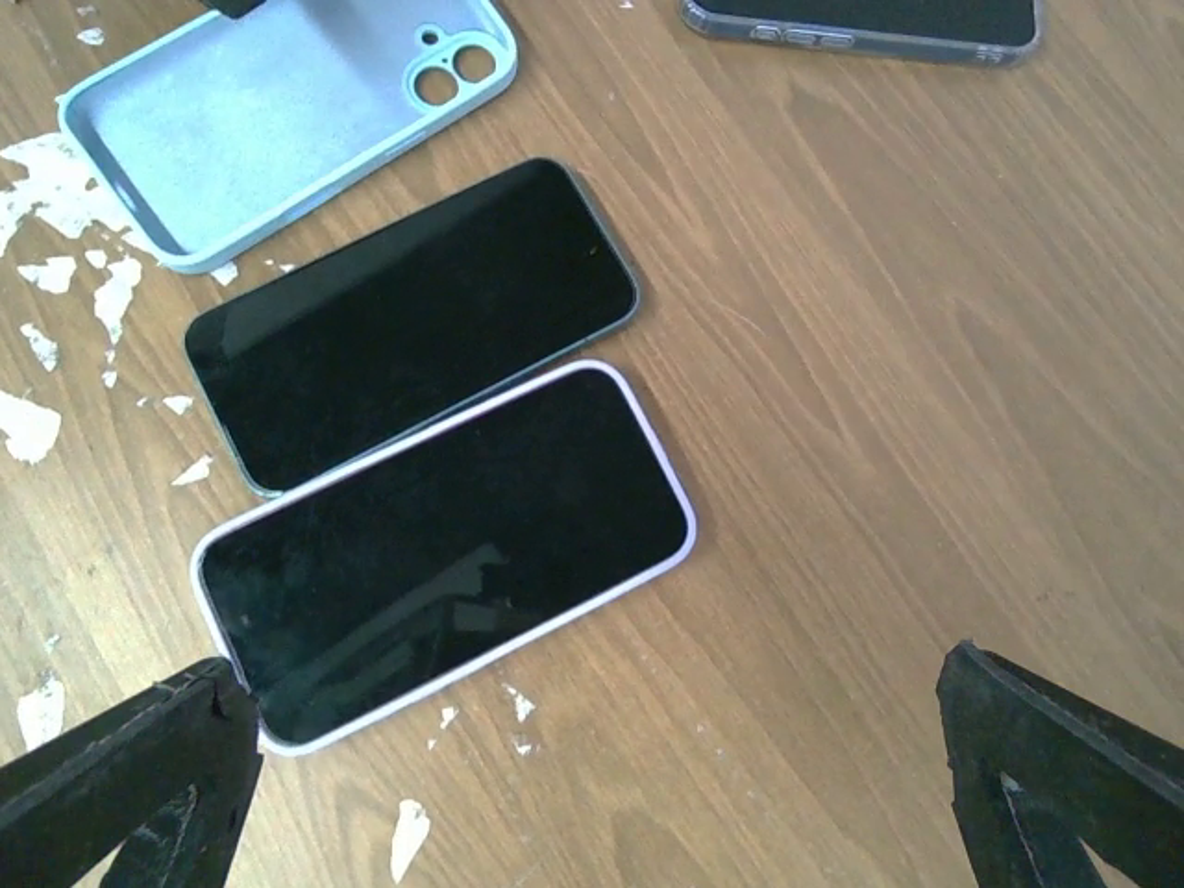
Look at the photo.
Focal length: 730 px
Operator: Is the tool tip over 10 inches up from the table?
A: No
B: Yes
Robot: A: No
